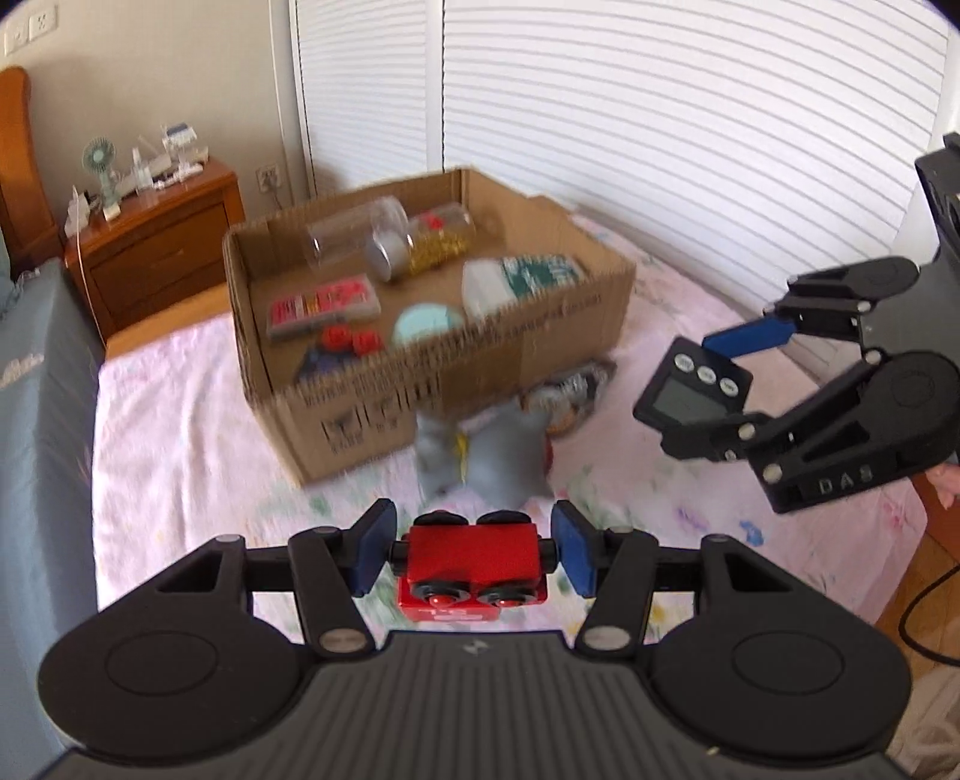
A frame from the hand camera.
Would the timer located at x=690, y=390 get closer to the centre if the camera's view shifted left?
no

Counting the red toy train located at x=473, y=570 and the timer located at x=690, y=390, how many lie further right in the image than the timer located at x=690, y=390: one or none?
none

